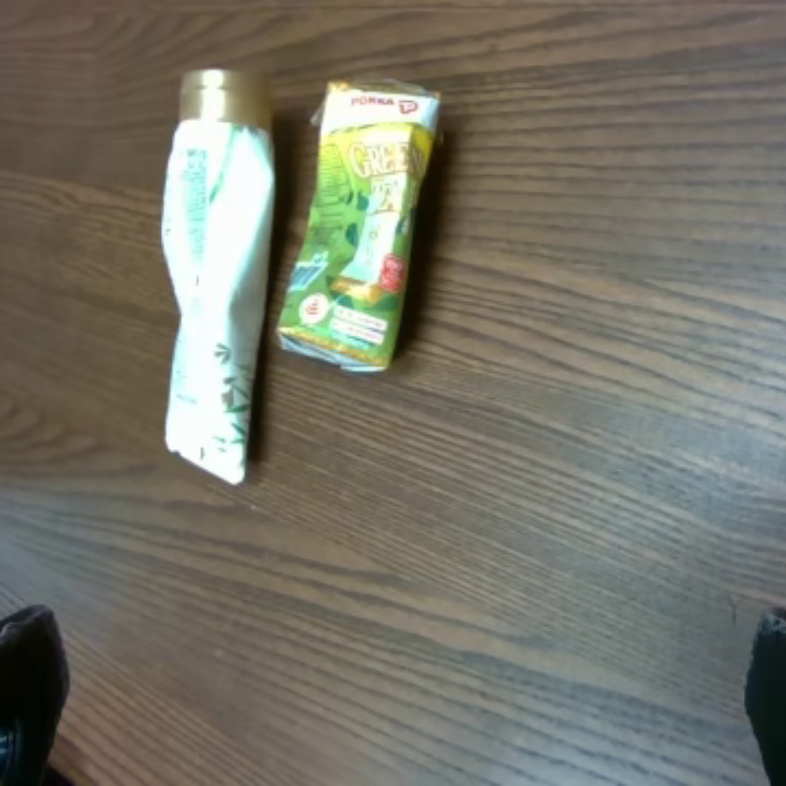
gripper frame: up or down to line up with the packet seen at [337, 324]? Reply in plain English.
In the tool frame, pointing straight at the packet seen at [337, 324] requires the gripper to move down.
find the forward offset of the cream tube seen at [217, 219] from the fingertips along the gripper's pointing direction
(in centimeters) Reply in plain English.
Only counting the approach direction, the cream tube seen at [217, 219] is forward of the fingertip plane by 28.8 centimeters.
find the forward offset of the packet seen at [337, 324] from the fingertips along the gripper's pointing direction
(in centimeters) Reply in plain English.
Only counting the approach direction, the packet seen at [337, 324] is forward of the fingertip plane by 23.7 centimeters.
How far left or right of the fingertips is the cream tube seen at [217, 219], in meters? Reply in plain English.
The left-right offset of the cream tube seen at [217, 219] with respect to the end effector is 0.095 meters to the left.
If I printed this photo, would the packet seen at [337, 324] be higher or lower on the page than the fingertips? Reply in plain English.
In the photo, the packet seen at [337, 324] appears higher than the fingertips.
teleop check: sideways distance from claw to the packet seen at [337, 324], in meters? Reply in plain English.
Centering the tool tip on the packet seen at [337, 324] calls for a sideways translation of 0.031 meters to the left.
